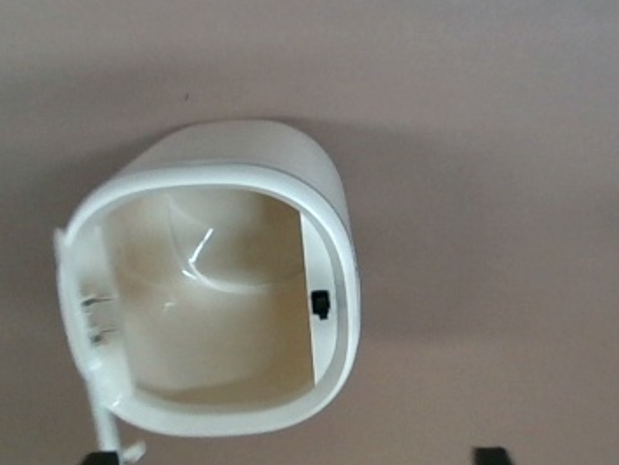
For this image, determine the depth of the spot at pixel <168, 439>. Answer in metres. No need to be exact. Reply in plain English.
The spot at pixel <168, 439> sits 0.48 m from the camera.

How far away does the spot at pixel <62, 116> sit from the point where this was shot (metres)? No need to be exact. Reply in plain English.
The distance from the camera to the spot at pixel <62, 116> comes out to 0.40 m.

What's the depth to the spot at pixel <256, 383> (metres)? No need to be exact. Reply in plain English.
From where the picture was taken, the spot at pixel <256, 383> is about 0.33 m away.

